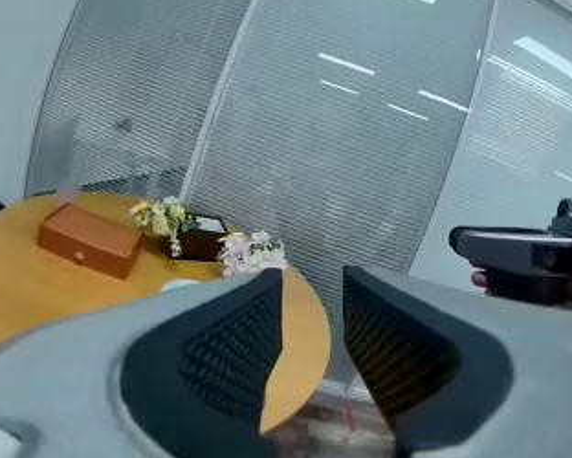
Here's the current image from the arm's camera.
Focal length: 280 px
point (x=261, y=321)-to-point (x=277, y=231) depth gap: 48.2 inches
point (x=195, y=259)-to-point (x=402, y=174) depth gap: 8.7 inches
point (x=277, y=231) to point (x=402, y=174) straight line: 24.9 inches
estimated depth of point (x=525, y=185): 43.1 inches
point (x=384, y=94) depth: 41.9 inches
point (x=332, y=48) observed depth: 40.5 inches
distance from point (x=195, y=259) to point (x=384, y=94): 39.9 inches
